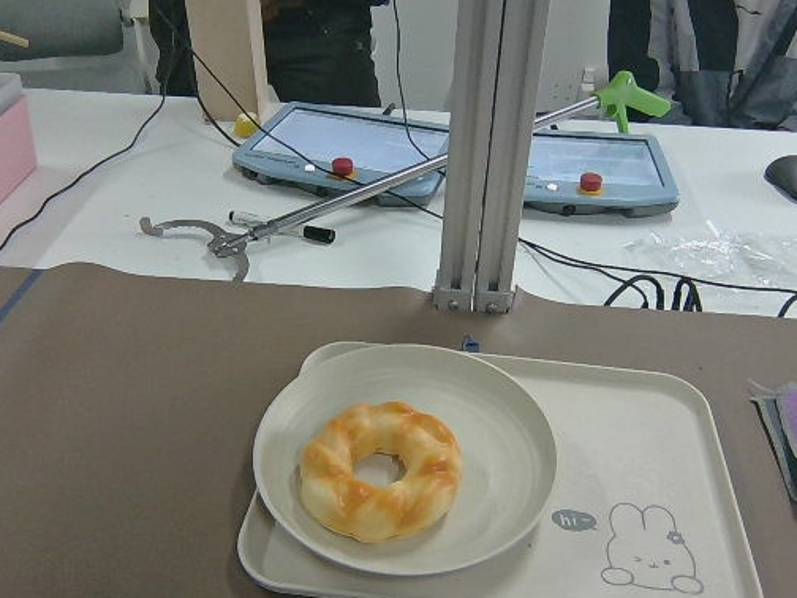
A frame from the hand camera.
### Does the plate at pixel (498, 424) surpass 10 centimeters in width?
Yep.

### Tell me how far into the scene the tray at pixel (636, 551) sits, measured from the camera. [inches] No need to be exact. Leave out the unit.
18

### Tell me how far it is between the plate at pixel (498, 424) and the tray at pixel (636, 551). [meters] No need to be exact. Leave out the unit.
0.13

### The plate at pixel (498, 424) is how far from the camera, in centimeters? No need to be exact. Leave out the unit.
53

